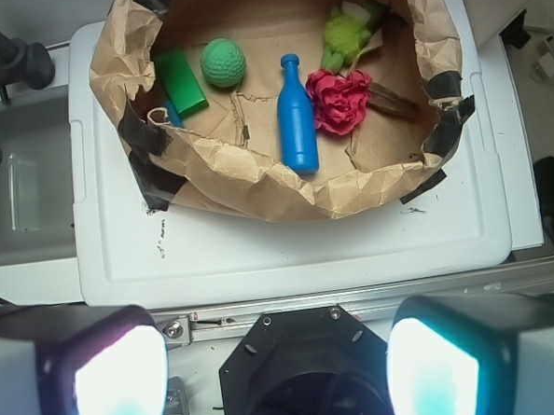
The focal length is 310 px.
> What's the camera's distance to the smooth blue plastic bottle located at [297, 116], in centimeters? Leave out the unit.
27.0
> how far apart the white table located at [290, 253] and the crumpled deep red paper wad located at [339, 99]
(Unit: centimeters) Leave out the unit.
14.0
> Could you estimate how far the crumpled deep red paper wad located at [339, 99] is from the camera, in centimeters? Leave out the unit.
26.1
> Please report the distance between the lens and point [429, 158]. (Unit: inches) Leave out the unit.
7.0
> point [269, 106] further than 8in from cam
yes
